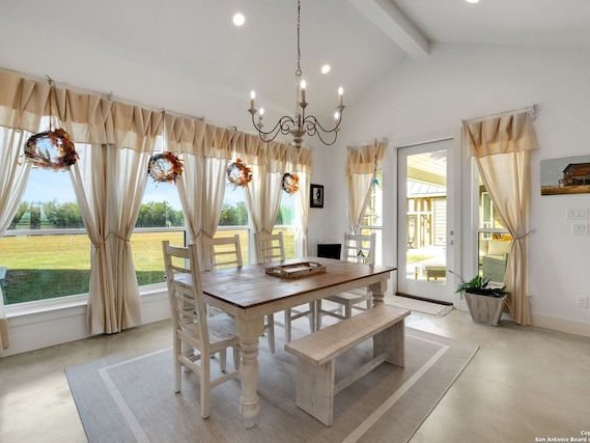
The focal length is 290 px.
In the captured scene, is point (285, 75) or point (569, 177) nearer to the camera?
point (569, 177)

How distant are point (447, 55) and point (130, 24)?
3749 millimetres

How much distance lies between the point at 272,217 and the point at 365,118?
86.9 inches

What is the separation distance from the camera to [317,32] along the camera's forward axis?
3.47 metres

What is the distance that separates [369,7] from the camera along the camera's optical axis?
297 cm

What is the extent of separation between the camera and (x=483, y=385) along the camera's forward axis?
2132 millimetres

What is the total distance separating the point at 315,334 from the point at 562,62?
147 inches

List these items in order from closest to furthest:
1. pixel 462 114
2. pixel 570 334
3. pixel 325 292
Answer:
pixel 325 292
pixel 570 334
pixel 462 114

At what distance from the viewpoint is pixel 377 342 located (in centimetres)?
245

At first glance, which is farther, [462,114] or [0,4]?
[462,114]

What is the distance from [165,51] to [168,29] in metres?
0.25

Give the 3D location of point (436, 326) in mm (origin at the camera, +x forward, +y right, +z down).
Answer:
(3279, 1562, 1160)

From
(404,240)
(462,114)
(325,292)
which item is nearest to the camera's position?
(325,292)

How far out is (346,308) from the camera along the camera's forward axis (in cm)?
275

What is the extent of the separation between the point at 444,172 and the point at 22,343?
16.4 feet

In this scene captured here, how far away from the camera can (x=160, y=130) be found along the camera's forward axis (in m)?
3.28

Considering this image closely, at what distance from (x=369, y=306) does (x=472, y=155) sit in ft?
7.30

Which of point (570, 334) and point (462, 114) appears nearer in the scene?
point (570, 334)

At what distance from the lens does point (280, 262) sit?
2972mm

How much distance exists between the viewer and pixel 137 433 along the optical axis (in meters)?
1.65

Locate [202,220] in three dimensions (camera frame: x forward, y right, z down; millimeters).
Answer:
(3652, -1150, -14)

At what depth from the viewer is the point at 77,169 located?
2764mm

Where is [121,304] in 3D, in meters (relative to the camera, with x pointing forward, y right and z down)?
(3.02, -1.79, 0.85)
